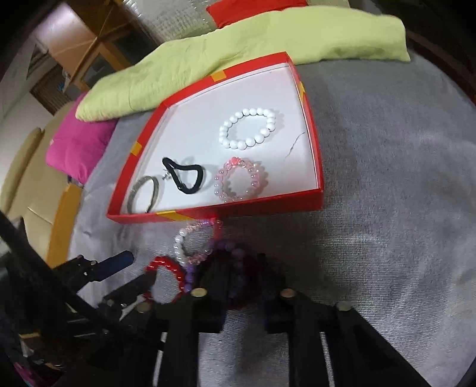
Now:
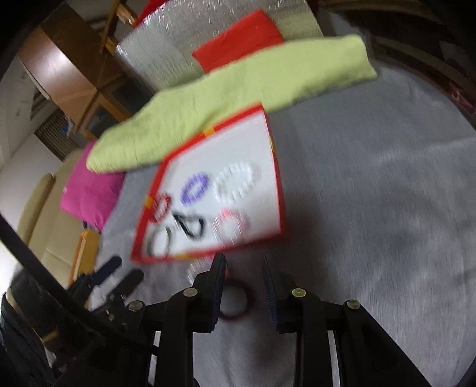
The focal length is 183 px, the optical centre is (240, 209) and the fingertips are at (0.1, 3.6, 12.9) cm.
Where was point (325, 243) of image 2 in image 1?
[367, 216]
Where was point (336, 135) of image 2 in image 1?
[372, 99]
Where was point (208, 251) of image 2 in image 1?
[205, 208]
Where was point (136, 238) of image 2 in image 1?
[115, 190]
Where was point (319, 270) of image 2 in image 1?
[361, 250]
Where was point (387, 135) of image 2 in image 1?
[426, 116]
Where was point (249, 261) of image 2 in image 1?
[260, 227]
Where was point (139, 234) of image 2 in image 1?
[121, 185]
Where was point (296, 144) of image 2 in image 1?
[327, 97]
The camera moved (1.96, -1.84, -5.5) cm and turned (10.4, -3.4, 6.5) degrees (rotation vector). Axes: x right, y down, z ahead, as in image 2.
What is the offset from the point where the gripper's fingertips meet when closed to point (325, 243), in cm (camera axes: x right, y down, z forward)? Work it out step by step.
In image 1: (367, 216)
Lens distortion: too large to triangulate
Estimated depth ≈ 15.8 cm
Right of the camera ≈ 8.0 cm
Down from the camera ≈ 3.2 cm
Offset = (right, down, depth) − fingertips = (8.0, 3.2, 15.8) − (0.1, 3.6, 12.9) = (7.9, -0.4, 2.9) cm
Between the fingers? no
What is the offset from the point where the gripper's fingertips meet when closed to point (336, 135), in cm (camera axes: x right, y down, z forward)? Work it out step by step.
In image 1: (372, 99)
Lens distortion: too large to triangulate
Estimated depth ≈ 21.7 cm
Right of the camera ≈ 13.4 cm
Down from the camera ≈ -10.3 cm
Offset = (right, down, depth) − fingertips = (13.4, -10.3, 21.7) − (0.1, 3.6, 12.9) = (13.3, -13.9, 8.8) cm
Between the fingers? no
